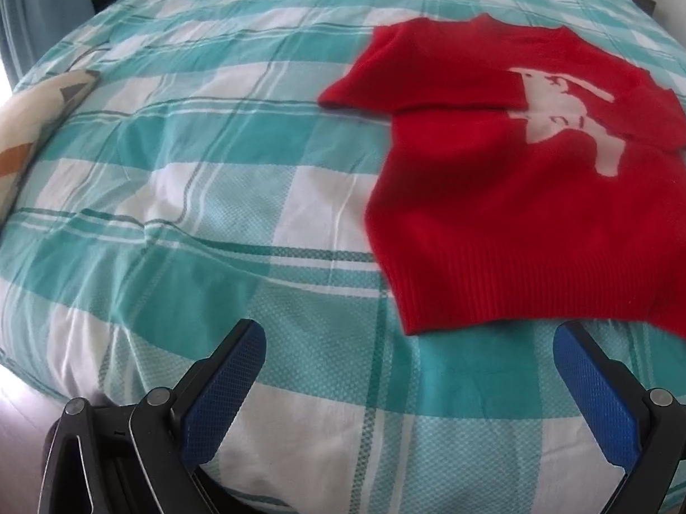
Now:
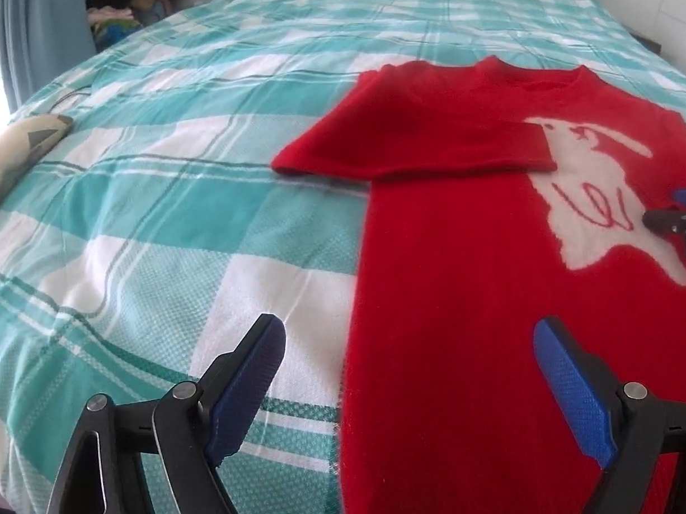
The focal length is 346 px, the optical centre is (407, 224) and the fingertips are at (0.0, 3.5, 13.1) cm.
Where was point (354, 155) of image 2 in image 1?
[379, 95]
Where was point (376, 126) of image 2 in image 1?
[395, 73]
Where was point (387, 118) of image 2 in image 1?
[403, 66]
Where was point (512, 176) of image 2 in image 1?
[494, 111]
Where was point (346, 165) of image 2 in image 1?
[373, 102]
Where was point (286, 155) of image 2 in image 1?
[327, 94]
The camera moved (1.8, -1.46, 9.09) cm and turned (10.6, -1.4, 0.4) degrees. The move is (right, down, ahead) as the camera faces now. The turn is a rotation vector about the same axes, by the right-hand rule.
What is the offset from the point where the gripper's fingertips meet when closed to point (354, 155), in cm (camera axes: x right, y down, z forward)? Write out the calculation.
In image 1: (379, 95)
Lens distortion: small
Without the rotation = (379, 95) rotated by (-10.6, 1.4, -0.4) degrees = (388, 164)
Shift in x = 388 - 354 = 34 px
Pixels from centre = 388 - 407 = -19 px
Depth = (focal length * move right - pixels from centre * move ahead) / shift = (346 * 1.8 - (-19) * 9.09) / 34 = (622.8 - (-172.71)) / 34 = 795.51 / 34 = 23.4 cm
Right of the camera = (x - centre x) * depth / focal length = (354 - 407) * 23.4 / 346 = -3.6 cm
Down from the camera = (y - centre y) * depth / focal length = (155 - 224) * 23.4 / 346 = -4.7 cm
From the fingertips = (right, down, depth) - fingertips = (-3.6, -4.7, 23.4) - (0.0, 3.5, 13.1) = (-3.6, -8.2, 10.3) cm
Between the fingers? no
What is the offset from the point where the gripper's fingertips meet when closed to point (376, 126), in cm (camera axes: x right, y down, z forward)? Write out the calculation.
In image 1: (395, 73)
Lens distortion: small
Without the rotation = (395, 73) rotated by (-10.6, 1.4, -0.4) degrees = (403, 144)
Shift in x = 403 - 376 = 27 px
Pixels from centre = 403 - 407 = -4 px
Depth = (focal length * move right - pixels from centre * move ahead) / shift = (346 * 1.8 - (-4) * 9.09) / 27 = (622.8 - (-36.36)) / 27 = 659.16 / 27 = 24.4 cm
Right of the camera ~ -2.2 cm
Down from the camera ~ -7.1 cm
From the fingertips = (right, down, depth) - fingertips = (-2.2, -7.1, 24.4) - (0.0, 3.5, 13.1) = (-2.2, -10.6, 11.3) cm
Between the fingers? no
